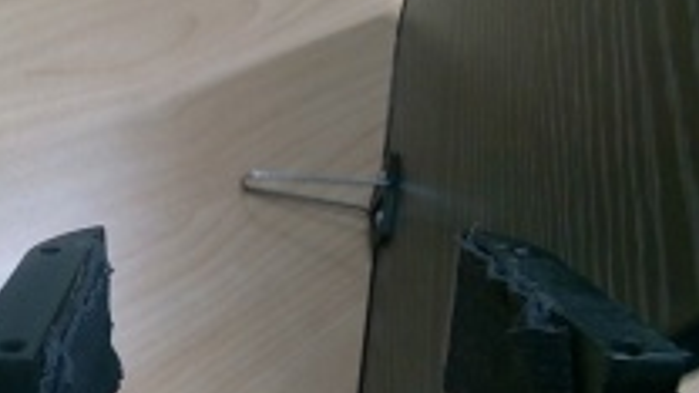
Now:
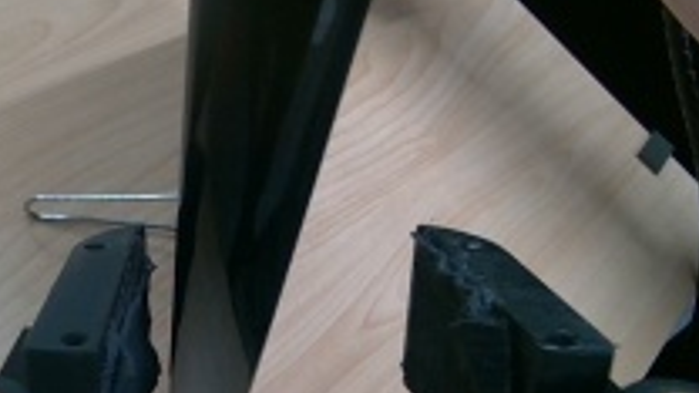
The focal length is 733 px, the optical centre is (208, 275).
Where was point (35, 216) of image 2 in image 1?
[247, 188]
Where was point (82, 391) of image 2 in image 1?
on the gripper
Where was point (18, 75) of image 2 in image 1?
[231, 51]
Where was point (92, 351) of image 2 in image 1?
on the gripper
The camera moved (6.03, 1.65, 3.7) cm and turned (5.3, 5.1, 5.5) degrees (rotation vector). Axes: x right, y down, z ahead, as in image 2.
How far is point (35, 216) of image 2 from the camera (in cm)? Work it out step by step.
Match in image 1: (247, 188)
Lens distortion: small
With the camera's turn undone = (247, 188) rotated by (-5.3, -5.1, -5.5) degrees = (176, 256)
Disparity in x = 176 − 35 = 141 px
Pixels from centre = 176 − 208 = -32 px
Depth = (focal length × move right − pixels from centre × move ahead) / disparity = (733 × 6.03 − (-32) × 3.7) / 141 = (4419.99 − (-118.4)) / 141 = 4538.39 / 141 = 32.2 cm
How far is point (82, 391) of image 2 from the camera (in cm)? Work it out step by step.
Match in image 1: it moves with the camera, so can't triangulate
Depth ≈ 7.6 cm
